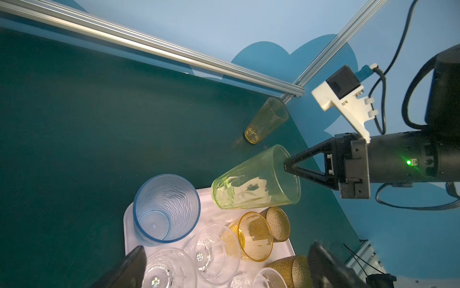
Input: Please report the left/right offset of the tray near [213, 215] from the gripper.
(1) right: 0.03 m
(2) left: 0.03 m
Output: 2
Input: Along the tool's pointing axis, how far past the tip is the tray?
(1) 0.22 m
(2) 0.39 m
Output: 1
